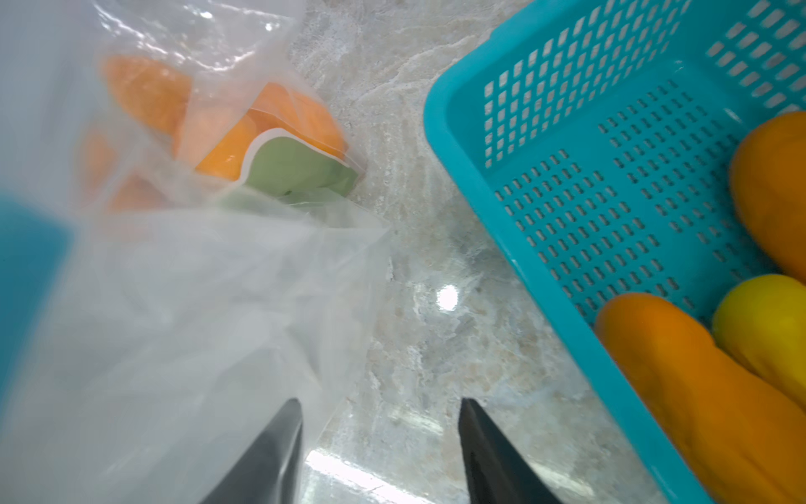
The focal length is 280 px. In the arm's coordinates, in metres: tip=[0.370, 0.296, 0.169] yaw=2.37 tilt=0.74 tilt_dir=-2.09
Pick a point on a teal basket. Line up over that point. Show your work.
Teal basket: pixel (589, 121)
Spot straight below the gripper: (427, 363)
Gap right in the picture ~ 0.150 m
Gap up in the picture ~ 0.195 m
Picture right, in the arm's axes = (cos(yaw), sin(yaw)) = (cos(2.37), sin(2.37)) = (-0.717, 0.697)
Picture up, in the arm's axes = (-sin(yaw), cos(yaw)) = (-0.697, -0.717)
Move = gap right * picture right + gap up * picture up = 0.150 * (-0.717, 0.697) + 0.195 * (-0.697, -0.717) = (-0.243, -0.035) m
New position = tip + move = (0.370, 0.296) + (-0.243, -0.035) = (0.127, 0.261) m
Distance to move = sqrt((-0.243)**2 + (-0.035)**2) = 0.246 m
Already lined up (within 0.02 m)? 0.246 >= 0.02, so no
